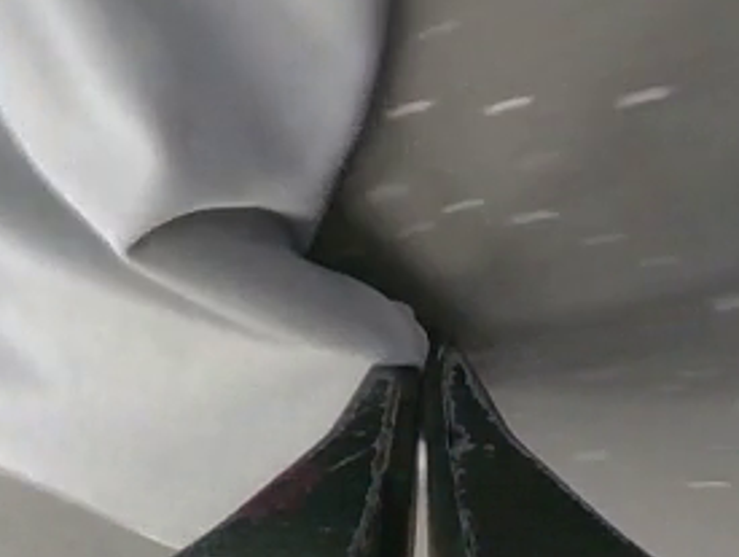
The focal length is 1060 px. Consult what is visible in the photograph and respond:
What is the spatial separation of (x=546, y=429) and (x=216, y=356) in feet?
0.169

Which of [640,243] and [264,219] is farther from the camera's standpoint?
[264,219]

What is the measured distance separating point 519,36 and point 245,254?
5.6 cm

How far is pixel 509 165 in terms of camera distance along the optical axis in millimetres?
123

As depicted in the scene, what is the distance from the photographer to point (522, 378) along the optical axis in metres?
0.148

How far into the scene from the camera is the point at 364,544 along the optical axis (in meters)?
0.081

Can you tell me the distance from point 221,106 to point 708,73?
0.060m

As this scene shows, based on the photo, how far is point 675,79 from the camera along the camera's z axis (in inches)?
4.24

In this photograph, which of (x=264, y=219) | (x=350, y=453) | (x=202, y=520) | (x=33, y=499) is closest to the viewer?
(x=350, y=453)

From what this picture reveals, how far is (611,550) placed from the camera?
3.13 inches

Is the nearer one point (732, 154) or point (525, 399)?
point (732, 154)

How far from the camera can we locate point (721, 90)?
10.7cm

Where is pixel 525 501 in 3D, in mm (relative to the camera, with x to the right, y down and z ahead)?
(13, 19, 89)

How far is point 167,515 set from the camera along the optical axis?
0.206 m

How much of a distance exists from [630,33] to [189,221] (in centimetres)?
6.9

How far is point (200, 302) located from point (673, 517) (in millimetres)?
78

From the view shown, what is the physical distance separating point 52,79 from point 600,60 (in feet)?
0.232

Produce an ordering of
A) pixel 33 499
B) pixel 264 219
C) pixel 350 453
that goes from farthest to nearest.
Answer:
1. pixel 33 499
2. pixel 264 219
3. pixel 350 453

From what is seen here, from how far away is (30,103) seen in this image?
5.56 inches

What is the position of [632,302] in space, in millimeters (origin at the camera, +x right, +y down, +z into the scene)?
(33, 3, 131)

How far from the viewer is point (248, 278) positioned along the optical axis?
14.9 cm

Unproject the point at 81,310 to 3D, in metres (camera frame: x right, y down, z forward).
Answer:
(-0.045, 0.005, 0.168)

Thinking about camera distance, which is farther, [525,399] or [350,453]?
[525,399]
